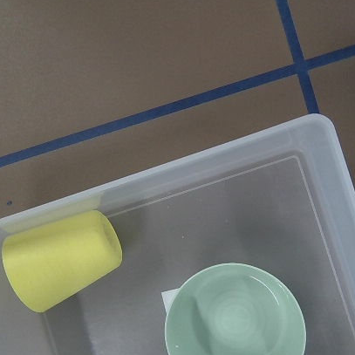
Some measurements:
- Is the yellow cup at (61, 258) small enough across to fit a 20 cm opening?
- Yes
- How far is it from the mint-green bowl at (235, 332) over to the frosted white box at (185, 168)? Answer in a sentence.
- The distance of the mint-green bowl at (235, 332) from the frosted white box at (185, 168) is about 17 cm.
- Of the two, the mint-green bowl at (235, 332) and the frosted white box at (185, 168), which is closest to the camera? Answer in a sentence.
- Depth-wise, of the mint-green bowl at (235, 332) and the frosted white box at (185, 168), the nearer is the frosted white box.
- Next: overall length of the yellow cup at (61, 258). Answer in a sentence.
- Physically, the yellow cup at (61, 258) is about 10 cm in length.
